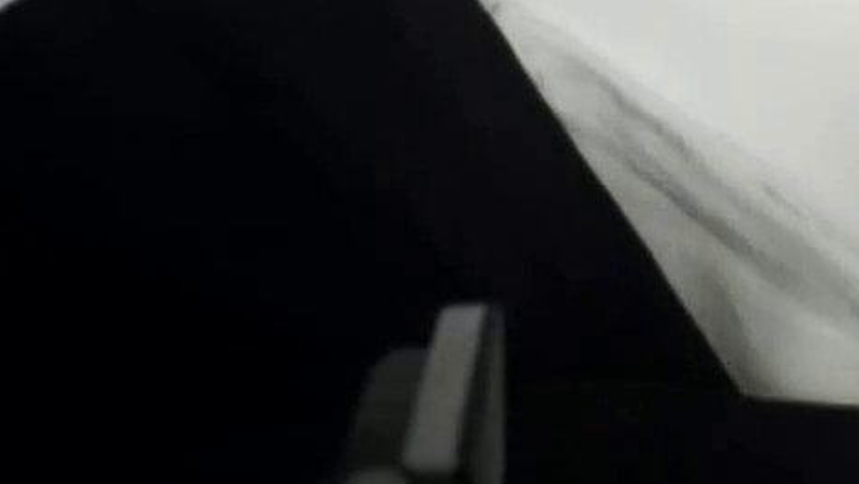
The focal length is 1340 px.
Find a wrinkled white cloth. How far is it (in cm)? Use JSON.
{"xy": [825, 325], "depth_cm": 28.1}
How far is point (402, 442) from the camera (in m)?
0.127
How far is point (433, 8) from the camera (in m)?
0.288
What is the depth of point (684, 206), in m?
0.285
